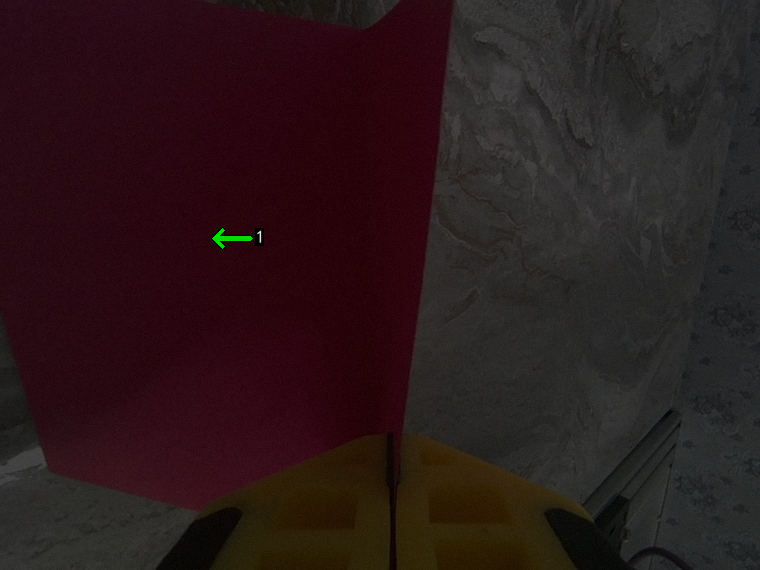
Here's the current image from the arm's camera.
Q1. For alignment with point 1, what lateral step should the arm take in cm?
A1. 4.1 left

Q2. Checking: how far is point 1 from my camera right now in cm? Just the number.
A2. 10.8

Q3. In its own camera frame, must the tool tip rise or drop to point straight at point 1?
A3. up

